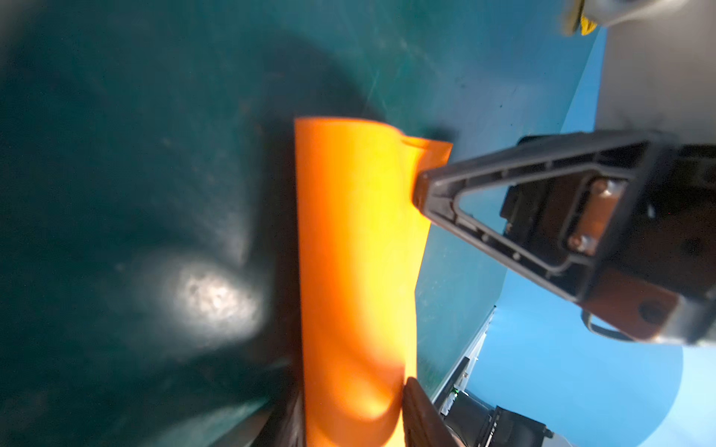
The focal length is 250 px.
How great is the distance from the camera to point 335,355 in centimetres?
7.2

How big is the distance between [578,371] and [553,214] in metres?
0.63

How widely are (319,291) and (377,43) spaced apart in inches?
2.62

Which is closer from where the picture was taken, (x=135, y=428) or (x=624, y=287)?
(x=135, y=428)

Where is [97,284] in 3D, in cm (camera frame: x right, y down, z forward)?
(-4.3, 0.7, 4.2)

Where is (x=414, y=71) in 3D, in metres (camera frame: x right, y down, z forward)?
(0.021, -0.054, 0.086)

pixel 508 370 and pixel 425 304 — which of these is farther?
pixel 508 370

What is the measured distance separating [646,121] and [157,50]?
16.4 cm

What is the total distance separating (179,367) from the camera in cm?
5.8

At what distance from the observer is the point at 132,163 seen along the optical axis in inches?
1.59

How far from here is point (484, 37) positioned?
116 mm

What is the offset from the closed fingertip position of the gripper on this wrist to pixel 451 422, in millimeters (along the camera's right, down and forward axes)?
(153, 214, 295)

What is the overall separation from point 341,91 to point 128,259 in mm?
58

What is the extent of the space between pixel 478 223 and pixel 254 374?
9.7 centimetres

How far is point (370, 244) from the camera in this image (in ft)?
0.21

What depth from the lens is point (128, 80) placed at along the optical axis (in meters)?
0.04

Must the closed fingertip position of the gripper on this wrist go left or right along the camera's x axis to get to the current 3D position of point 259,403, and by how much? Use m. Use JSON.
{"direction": "left", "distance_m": 0.031}

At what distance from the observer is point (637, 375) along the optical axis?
467mm

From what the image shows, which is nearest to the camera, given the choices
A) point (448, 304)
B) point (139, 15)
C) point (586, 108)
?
point (139, 15)

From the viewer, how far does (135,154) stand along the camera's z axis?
40 millimetres

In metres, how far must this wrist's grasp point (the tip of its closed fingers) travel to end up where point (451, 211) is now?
0.07

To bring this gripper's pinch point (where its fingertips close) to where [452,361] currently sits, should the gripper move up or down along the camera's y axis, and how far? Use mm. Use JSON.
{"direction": "down", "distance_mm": 122}

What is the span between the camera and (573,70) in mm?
328

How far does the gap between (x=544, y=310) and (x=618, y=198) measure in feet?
1.84

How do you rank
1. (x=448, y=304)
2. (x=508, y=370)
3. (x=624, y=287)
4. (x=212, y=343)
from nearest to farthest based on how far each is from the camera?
(x=212, y=343)
(x=624, y=287)
(x=448, y=304)
(x=508, y=370)

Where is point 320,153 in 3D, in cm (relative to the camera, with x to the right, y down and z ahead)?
(-0.8, -1.8, 5.7)

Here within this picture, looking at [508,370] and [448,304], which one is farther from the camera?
[508,370]
